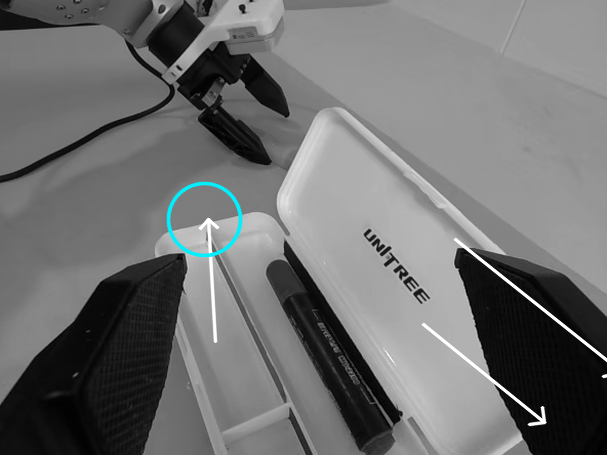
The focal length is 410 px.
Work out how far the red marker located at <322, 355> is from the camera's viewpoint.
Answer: 22.1 cm
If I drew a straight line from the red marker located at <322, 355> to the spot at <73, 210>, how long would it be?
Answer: 21.0 cm
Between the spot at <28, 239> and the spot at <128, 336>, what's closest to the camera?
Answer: the spot at <128, 336>
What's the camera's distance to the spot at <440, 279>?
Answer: 19.5 cm
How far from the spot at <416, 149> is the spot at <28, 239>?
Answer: 34.6 cm
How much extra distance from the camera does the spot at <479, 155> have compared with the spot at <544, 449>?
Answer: 35.3 cm
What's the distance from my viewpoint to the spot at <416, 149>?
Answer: 41.3 cm
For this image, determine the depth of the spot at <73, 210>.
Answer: 29.1 cm
